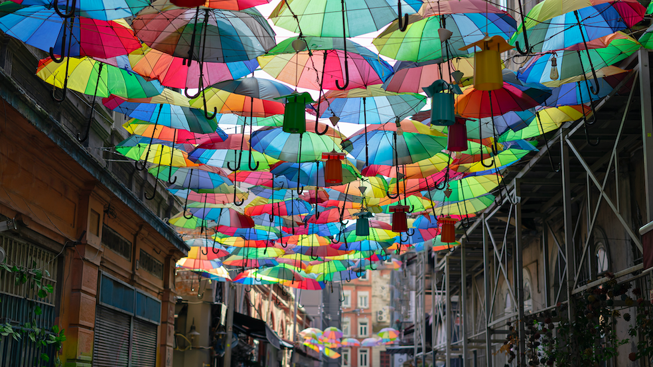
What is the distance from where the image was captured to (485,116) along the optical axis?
29.3ft

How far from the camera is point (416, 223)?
1680 cm

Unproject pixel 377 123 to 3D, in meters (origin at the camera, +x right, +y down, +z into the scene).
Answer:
(0.82, -0.96, 10.23)

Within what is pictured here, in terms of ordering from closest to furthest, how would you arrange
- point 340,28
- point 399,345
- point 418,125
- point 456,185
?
point 340,28
point 418,125
point 456,185
point 399,345

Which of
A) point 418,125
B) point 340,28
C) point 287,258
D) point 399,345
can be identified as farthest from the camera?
point 399,345

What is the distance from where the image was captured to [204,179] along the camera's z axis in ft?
43.7

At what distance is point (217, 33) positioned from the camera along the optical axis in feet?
24.2

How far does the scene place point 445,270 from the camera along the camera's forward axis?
20.8 meters

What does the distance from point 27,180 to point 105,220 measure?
3.37 meters

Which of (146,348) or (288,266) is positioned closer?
(146,348)

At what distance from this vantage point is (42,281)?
948 centimetres

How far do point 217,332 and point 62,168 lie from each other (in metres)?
13.9

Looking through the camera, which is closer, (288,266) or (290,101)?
(290,101)

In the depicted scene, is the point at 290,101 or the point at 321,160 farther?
the point at 321,160

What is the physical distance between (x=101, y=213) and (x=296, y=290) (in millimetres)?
38757

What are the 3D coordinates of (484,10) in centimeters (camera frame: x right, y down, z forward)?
(175, -192, 713)

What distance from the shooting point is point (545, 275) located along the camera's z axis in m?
15.7

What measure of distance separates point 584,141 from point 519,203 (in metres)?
2.17

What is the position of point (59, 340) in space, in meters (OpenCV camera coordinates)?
(-4.02, 2.36, 9.63)

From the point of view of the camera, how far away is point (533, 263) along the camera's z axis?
1805 centimetres

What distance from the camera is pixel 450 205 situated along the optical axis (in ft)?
50.1

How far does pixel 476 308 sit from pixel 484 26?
18.6 metres

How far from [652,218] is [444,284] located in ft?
60.8
